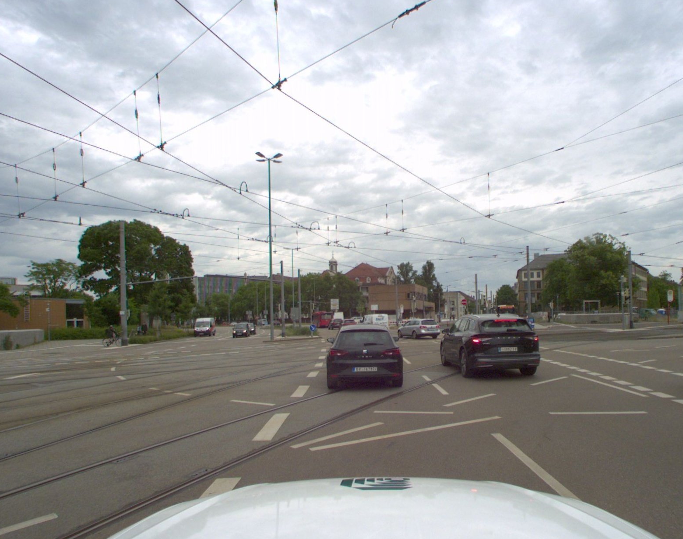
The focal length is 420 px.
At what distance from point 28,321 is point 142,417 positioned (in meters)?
60.0

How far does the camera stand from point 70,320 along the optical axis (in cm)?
5843

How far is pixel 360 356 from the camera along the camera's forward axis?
8.68m

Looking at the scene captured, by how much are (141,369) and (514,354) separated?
40.5 ft

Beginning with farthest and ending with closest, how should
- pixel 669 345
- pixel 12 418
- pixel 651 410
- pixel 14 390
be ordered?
pixel 669 345
pixel 14 390
pixel 12 418
pixel 651 410

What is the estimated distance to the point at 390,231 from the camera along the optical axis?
19.9 metres

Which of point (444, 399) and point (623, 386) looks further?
point (623, 386)

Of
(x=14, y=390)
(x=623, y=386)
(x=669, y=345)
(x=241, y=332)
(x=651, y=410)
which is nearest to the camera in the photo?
(x=651, y=410)

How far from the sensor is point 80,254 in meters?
74.9

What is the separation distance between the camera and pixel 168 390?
9.72 meters

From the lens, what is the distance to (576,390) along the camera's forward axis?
7.84m

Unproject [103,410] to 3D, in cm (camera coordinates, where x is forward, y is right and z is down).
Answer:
(774, -426, 253)

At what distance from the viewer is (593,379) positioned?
910 centimetres

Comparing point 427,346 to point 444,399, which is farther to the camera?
point 427,346

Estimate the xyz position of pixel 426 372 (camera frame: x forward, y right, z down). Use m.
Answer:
(11.54, 2.41, 2.86)

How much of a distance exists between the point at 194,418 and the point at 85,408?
270 centimetres

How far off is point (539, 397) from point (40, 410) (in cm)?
916

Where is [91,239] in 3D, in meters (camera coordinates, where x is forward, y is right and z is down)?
(76.94, -42.48, -4.57)

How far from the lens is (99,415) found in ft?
23.9

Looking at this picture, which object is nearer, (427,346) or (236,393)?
(236,393)

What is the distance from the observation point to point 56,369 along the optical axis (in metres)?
15.6

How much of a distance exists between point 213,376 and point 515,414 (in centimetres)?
874

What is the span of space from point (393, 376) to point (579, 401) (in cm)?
340
